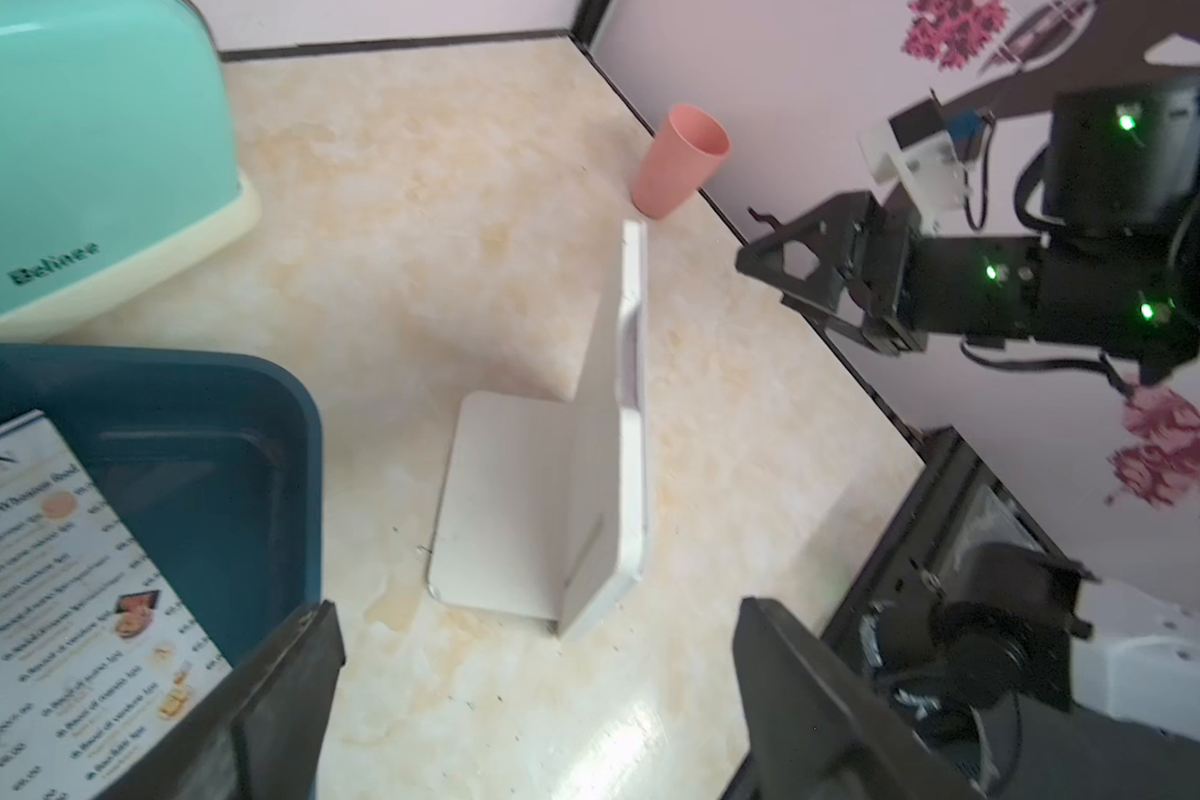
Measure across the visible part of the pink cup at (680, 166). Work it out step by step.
True size ~ 6.8 cm
Opposite edges: (650, 148), (704, 181)
Apparent size = sqrt((704 - 650)**2 + (181 - 148)**2) = 63 px
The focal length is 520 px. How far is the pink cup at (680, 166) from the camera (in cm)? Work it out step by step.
Distance from the camera = focal length * true size / apparent size = 520 * 6.8 / 63 = 56.1 cm
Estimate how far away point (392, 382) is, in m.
0.409
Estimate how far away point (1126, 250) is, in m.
0.253
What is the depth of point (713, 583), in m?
0.424
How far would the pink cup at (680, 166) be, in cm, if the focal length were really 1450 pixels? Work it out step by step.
Distance from the camera = focal length * true size / apparent size = 1450 * 6.8 / 63 = 156.5 cm
